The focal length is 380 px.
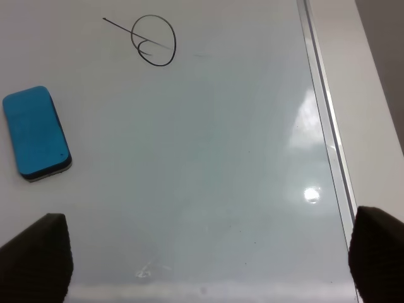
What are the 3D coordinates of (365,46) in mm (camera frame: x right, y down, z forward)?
(237, -154, 570)

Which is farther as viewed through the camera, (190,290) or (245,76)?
(245,76)

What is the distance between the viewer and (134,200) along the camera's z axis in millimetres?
397

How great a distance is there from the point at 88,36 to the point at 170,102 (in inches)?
5.84

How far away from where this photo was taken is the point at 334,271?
37.9 centimetres

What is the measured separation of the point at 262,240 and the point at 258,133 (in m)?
0.131

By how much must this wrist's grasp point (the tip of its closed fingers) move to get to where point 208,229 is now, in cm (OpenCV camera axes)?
(0.3, 4.9, 27.0)

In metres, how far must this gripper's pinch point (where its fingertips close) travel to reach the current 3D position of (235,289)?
0.262

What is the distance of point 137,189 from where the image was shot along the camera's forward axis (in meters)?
0.404

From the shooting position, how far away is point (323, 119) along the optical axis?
0.481 metres

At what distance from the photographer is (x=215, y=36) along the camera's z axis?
1.746 feet

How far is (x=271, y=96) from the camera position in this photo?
1.603ft

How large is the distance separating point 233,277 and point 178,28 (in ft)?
1.120

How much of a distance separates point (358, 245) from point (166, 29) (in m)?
0.468

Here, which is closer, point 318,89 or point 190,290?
point 190,290

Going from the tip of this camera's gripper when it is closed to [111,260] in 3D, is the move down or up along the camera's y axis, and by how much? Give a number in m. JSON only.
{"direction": "down", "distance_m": 0.072}

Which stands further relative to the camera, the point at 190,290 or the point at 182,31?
the point at 182,31

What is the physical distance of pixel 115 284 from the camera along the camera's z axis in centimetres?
35.2

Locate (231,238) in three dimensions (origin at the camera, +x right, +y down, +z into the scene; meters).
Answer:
(0.029, 0.088, 0.387)

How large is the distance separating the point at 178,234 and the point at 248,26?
32.3 centimetres

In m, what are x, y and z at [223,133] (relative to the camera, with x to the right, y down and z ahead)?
(0.023, -0.023, 0.454)

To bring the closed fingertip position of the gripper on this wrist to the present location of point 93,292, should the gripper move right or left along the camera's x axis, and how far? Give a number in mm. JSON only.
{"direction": "left", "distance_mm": 100}

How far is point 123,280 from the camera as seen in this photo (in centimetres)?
35.5

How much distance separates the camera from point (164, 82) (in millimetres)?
481

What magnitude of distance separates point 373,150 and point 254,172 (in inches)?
6.13
